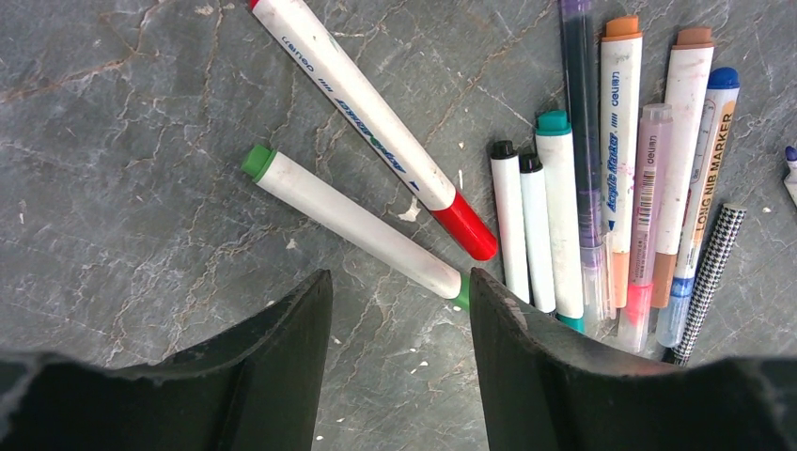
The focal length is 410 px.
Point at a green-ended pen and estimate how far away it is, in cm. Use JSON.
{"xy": [357, 221], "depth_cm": 14.3}
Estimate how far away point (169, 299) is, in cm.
14.7
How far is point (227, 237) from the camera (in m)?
0.143
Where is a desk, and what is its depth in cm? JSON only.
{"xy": [113, 188], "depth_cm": 12.9}
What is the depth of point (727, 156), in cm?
18.2
